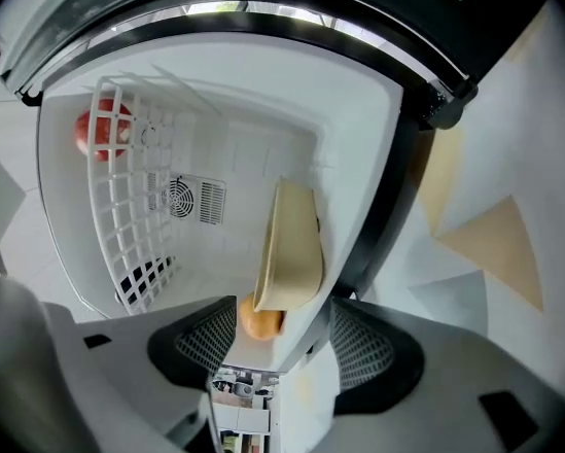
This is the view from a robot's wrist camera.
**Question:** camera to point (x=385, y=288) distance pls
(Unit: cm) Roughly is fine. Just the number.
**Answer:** 12

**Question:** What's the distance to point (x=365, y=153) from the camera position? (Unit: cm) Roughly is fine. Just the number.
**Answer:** 10

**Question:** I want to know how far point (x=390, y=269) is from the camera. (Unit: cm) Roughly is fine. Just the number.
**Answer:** 12

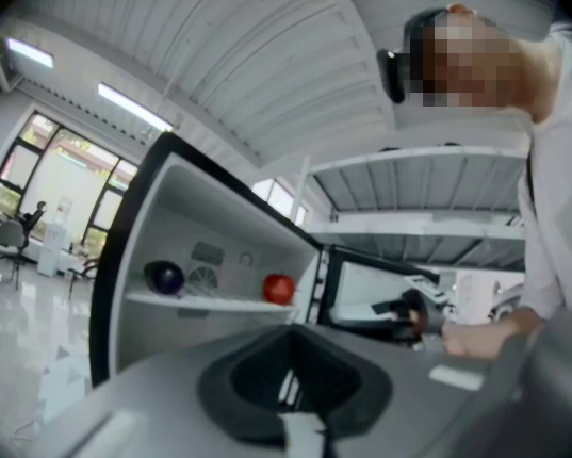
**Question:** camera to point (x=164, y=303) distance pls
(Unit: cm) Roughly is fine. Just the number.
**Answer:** 15

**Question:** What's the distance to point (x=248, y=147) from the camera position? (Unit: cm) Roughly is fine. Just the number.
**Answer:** 233

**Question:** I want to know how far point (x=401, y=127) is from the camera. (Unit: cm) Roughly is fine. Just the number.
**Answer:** 127

